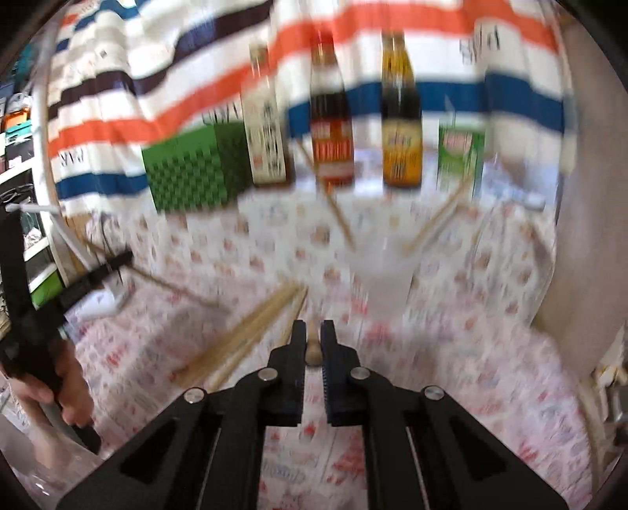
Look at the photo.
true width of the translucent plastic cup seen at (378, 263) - 7.2 centimeters.
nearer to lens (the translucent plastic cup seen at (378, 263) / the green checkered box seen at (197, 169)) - The translucent plastic cup.
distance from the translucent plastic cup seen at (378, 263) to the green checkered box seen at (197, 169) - 29.1 centimeters.
